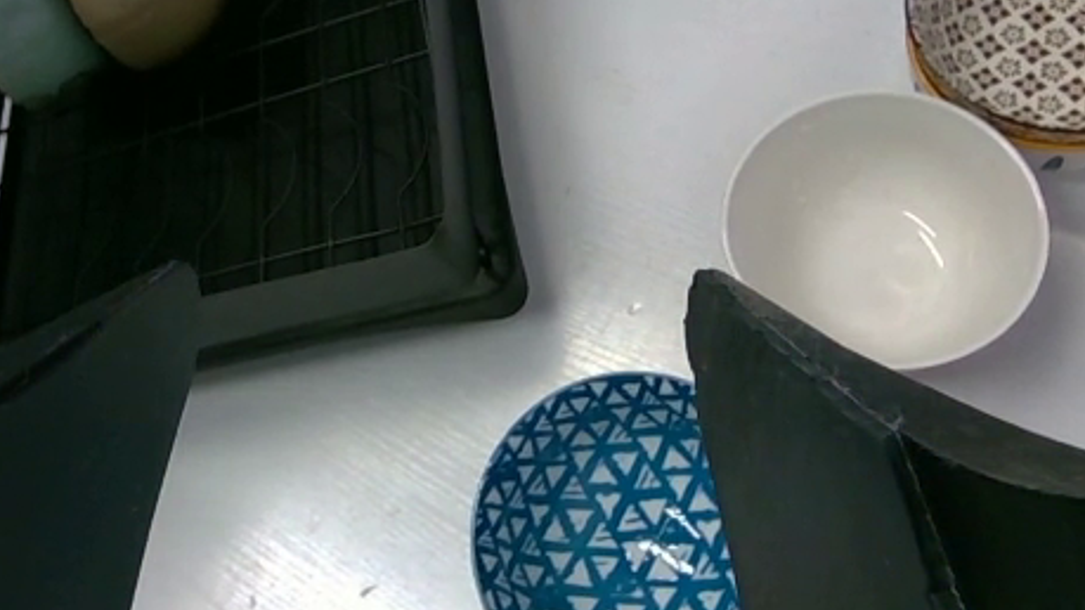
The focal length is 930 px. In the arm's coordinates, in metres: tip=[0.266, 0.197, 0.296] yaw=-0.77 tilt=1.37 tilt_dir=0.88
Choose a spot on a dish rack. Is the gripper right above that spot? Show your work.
Dish rack: at (313, 159)
Where the gripper would land: (679, 507)
Gap right in the picture ≈ -0.176 m
Gap up in the picture ≈ 0.182 m
Picture right, in the arm's axes = (cos(yaw), sin(yaw)) = (cos(-0.77), sin(-0.77)) = (0.718, -0.696)
Picture up, in the arm's axes = (-sin(yaw), cos(yaw)) = (0.696, 0.718)
Move = gap right × picture right + gap up × picture up = -0.176 × (0.718, -0.696) + 0.182 × (0.696, 0.718) = (0.000, 0.253) m
Goal = tip + move = (0.266, 0.197) + (0.000, 0.253) = (0.266, 0.450) m
Length of the move = √(0.000² + 0.253²) = 0.253 m
Lined up (within 0.02 m)? 0.253 ≥ 0.02, so no
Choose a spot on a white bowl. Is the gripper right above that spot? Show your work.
White bowl: at (885, 213)
Where the gripper would land: (679, 507)
Gap right in the picture ≈ 0.097 m
Gap up in the picture ≈ 0.118 m
Picture right, in the arm's axes = (cos(yaw), sin(yaw)) = (cos(-0.77), sin(-0.77)) = (0.718, -0.696)
Picture up, in the arm's axes = (-sin(yaw), cos(yaw)) = (0.696, 0.718)
Move = gap right × picture right + gap up × picture up = 0.097 × (0.718, -0.696) + 0.118 × (0.696, 0.718) = (0.152, 0.017) m
Goal = tip + move = (0.266, 0.197) + (0.152, 0.017) = (0.418, 0.214) m
Length of the move = √(0.152² + 0.017²) = 0.153 m
Lined up (within 0.02 m)? 0.153 ≥ 0.02, so no
